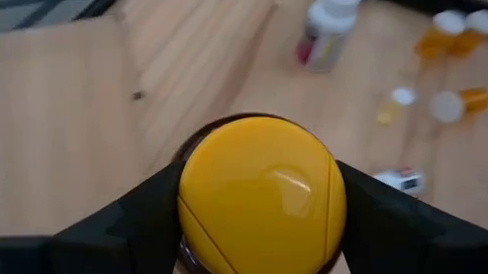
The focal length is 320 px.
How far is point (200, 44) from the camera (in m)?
0.529
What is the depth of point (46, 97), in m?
0.285
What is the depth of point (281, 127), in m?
0.095
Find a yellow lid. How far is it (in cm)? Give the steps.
Pixel: (262, 192)
Endpoints: (178, 204), (344, 204)
Apparent size = 344 - 178 = 166 px
True size: about 4.5 cm
Distance from the camera = focal length * true size / apparent size = 320 * 4.5 / 166 = 8.7 cm
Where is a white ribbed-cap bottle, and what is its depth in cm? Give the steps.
Pixel: (333, 11)
Endpoints: (309, 14), (347, 33)
Apparent size = sqrt((347 - 309)^2 + (33 - 14)^2) = 42 px
True size: about 6.0 cm
Distance from the camera = focal length * true size / apparent size = 320 * 6.0 / 42 = 45.7 cm
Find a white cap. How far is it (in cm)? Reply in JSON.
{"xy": [485, 21], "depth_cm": 51.6}
